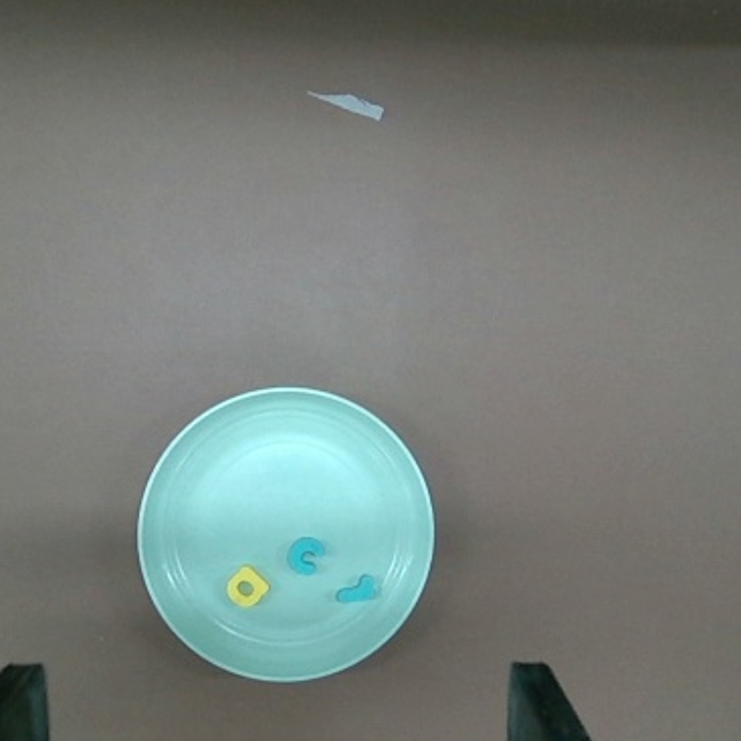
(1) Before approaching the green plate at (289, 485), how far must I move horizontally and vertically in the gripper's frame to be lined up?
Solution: You'd move 18 mm left and 41 mm down.
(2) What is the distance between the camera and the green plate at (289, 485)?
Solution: Roughly 545 mm from the viewpoint.
